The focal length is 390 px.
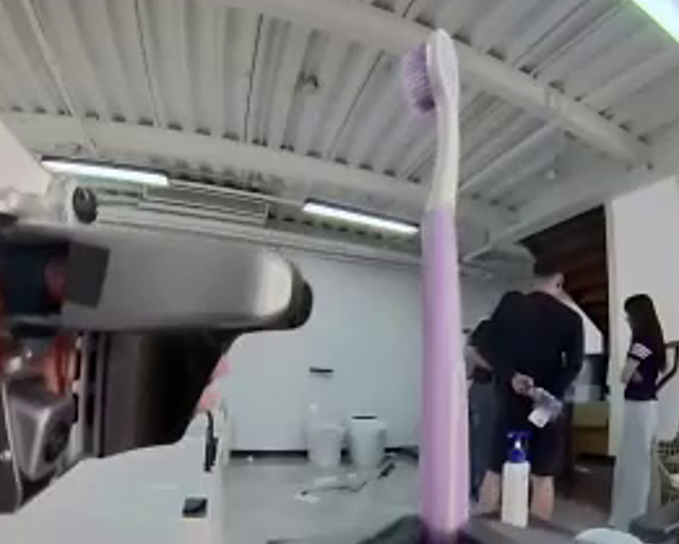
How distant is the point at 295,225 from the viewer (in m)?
4.734

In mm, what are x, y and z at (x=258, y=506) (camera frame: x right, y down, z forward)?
(-709, 1770, 2789)

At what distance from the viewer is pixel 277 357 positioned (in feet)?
14.711

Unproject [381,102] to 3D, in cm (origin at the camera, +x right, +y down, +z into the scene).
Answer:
(24.4, -116.2, 264.8)

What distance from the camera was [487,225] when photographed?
12.707 feet

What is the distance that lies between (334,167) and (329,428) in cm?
266.7

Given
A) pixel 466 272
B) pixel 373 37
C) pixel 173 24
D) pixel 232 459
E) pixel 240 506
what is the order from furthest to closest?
1. pixel 466 272
2. pixel 232 459
3. pixel 240 506
4. pixel 173 24
5. pixel 373 37

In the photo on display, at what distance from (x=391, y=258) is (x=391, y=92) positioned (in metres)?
2.412

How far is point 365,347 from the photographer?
469.4 centimetres

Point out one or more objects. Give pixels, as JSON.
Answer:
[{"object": "pink-purple toothbrush", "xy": [435, 321]}]

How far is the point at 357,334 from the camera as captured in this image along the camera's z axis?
4701 mm

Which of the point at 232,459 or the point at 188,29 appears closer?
the point at 188,29

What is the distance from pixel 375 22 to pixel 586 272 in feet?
10.625

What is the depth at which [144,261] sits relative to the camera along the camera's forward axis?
118 millimetres

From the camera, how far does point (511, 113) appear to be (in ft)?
8.068

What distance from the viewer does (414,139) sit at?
2998mm

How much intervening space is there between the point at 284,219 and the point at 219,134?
1603 millimetres

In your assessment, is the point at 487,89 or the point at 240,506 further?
the point at 240,506
